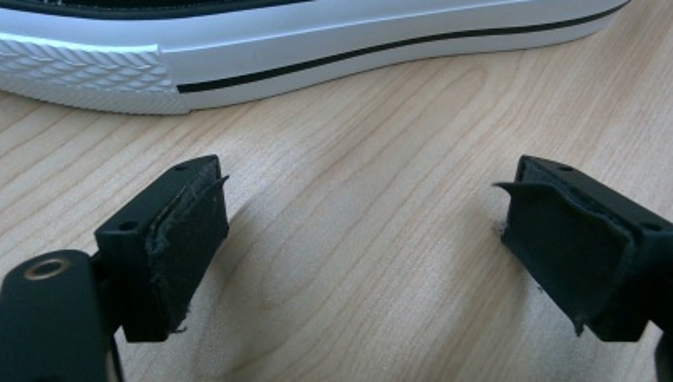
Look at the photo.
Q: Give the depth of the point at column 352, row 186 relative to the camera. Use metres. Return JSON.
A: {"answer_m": 0.108}
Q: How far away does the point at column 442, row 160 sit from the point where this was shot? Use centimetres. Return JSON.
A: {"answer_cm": 11.1}
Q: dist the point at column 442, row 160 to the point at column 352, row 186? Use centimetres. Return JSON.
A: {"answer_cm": 2.9}
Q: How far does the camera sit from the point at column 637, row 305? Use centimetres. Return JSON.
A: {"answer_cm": 6.7}
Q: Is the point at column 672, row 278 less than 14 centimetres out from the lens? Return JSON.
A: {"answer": true}
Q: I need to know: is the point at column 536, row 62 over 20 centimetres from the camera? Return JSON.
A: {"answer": false}
